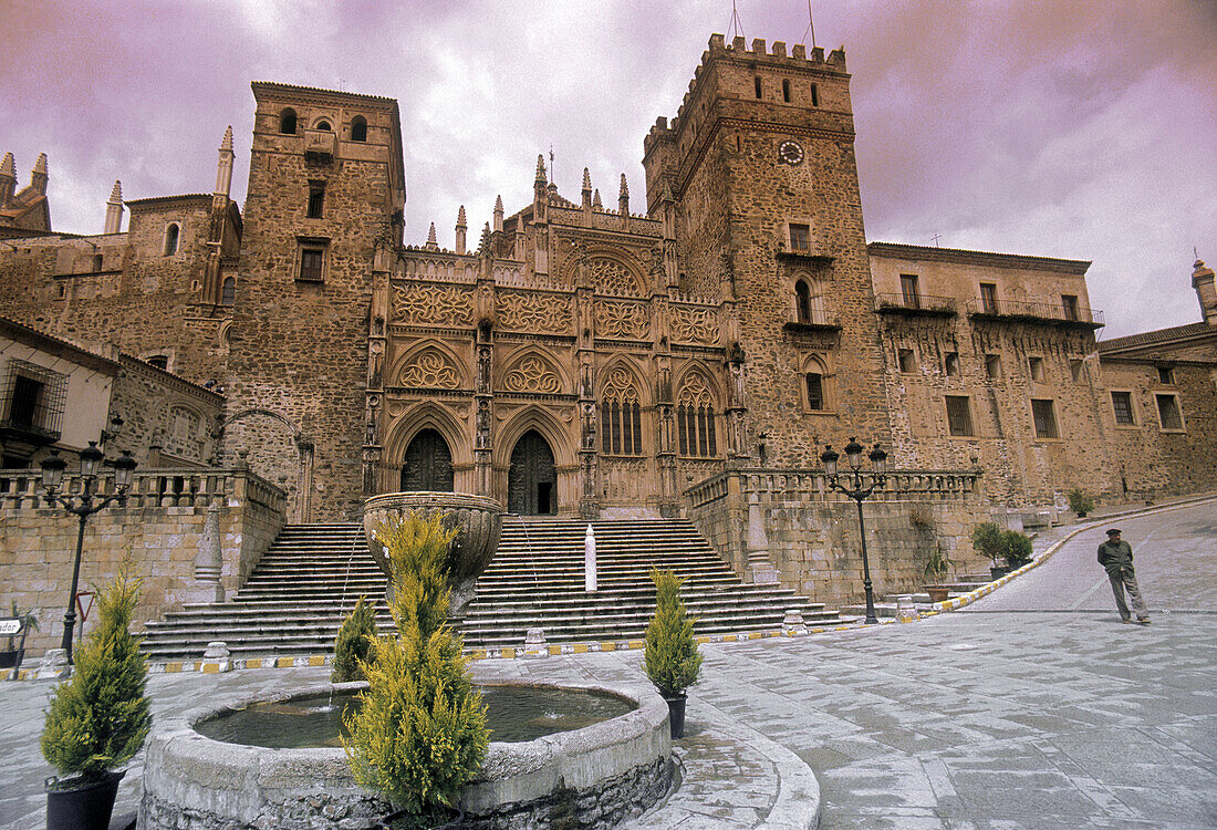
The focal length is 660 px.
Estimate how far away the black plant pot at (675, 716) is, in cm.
551.6
